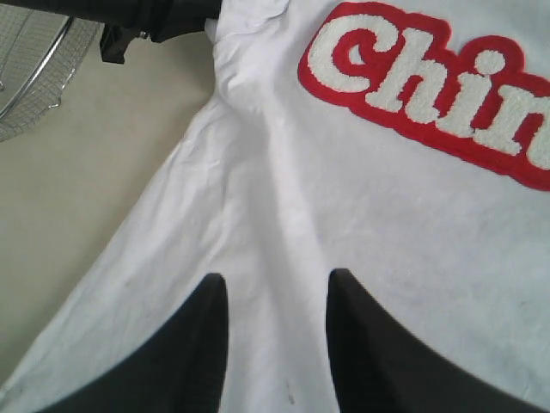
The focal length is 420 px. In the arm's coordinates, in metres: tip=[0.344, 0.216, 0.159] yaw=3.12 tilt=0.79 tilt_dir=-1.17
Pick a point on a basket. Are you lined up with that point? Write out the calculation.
Basket: at (34, 70)
Where the gripper would land if lowered vertically: (370, 326)
Error right in the picture ≈ -0.299 m
Error up in the picture ≈ 0.235 m
Picture right, in the arm's axes = (cos(yaw), sin(yaw)) = (cos(3.12), sin(3.12)) = (-1.000, 0.022)
Picture up, in the arm's axes = (-sin(yaw), cos(yaw)) = (-0.022, -1.000)
Move = error right × picture right + error up × picture up = -0.299 × (-1.000, 0.022) + 0.235 × (-0.022, -1.000) = (0.294, -0.242) m
New position = tip + move = (0.344, 0.216) + (0.294, -0.242) = (0.638, -0.026) m
Distance to move = √(0.294² + (-0.242)²) = 0.381 m
Lined up (within 0.02 m)? 0.381 ≥ 0.02, so no
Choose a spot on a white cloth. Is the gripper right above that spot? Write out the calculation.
White cloth: at (284, 216)
Where the gripper would land if lowered vertically: (370, 326)
Error right in the picture ≈ -0.056 m
Error up in the picture ≈ 0.075 m
Picture right, in the arm's axes = (cos(yaw), sin(yaw)) = (cos(3.12), sin(3.12)) = (-1.000, 0.022)
Picture up, in the arm's axes = (-sin(yaw), cos(yaw)) = (-0.022, -1.000)
Move = error right × picture right + error up × picture up = -0.056 × (-1.000, 0.022) + 0.075 × (-0.022, -1.000) = (0.054, -0.076) m
New position = tip + move = (0.344, 0.216) + (0.054, -0.076) = (0.398, 0.140) m
Distance to move = √(0.054² + (-0.076)²) = 0.093 m
Lined up (within 0.02 m)? 0.093 ≥ 0.02, so no
